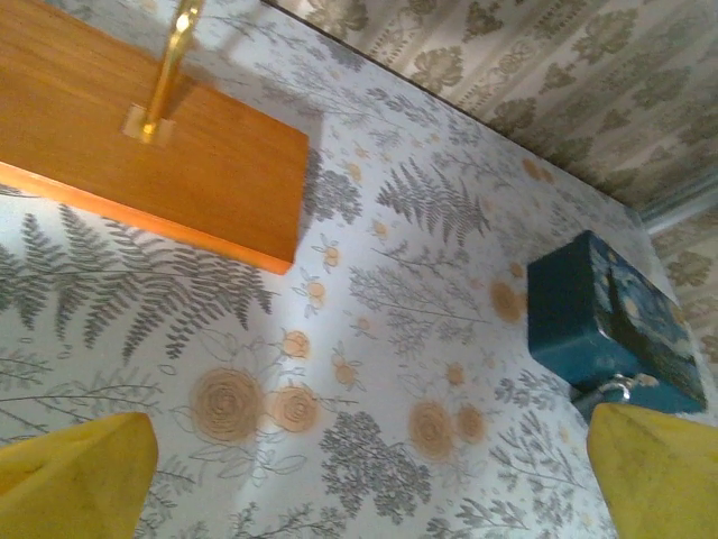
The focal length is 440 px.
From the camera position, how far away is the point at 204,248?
26.8cm

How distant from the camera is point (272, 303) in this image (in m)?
0.28

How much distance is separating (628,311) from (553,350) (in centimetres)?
8.4

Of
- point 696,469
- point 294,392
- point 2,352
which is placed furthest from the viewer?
point 294,392

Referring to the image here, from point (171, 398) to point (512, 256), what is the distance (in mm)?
375

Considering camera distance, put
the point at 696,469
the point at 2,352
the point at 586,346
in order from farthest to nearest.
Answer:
the point at 586,346 > the point at 2,352 > the point at 696,469

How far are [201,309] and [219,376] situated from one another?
0.04m

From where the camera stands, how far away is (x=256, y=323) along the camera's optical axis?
0.879ft

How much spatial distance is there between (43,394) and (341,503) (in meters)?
0.16

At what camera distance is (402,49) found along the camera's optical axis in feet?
1.63

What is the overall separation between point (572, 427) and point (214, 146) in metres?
0.39

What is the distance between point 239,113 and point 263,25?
0.15 metres

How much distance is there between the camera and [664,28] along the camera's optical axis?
0.50 metres

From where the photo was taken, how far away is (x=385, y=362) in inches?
12.32

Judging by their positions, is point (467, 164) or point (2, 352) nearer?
point (2, 352)

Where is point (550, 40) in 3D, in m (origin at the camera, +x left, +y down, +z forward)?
(-0.218, -0.267, 0.504)

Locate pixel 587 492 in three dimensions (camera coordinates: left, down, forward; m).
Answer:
(-0.196, 0.194, 0.378)

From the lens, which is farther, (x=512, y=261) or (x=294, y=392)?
(x=512, y=261)

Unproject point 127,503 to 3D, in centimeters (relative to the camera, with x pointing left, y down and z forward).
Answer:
(4.6, 4.6, 8.5)

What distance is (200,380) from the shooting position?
235mm

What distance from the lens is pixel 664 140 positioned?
2.206 feet

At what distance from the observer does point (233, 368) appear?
0.813ft

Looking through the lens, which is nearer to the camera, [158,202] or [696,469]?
[696,469]
